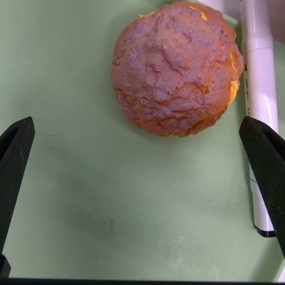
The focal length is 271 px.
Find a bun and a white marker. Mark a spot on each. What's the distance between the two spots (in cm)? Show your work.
Bun: pixel (175, 69), depth ~ 12.2 cm
White marker: pixel (258, 89), depth ~ 15.8 cm
Gap in the image plane ~ 5.8 cm
Depth gap = 15.8 - 12.2 = 3.6 cm
Straight-line distance = sqrt(gap in the image plane**2 + depth gap**2) = sqrt(5.8**2 + 3.6**2) = 6.8 cm
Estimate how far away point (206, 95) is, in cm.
12.7
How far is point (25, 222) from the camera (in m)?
0.181
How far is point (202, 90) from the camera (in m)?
0.127
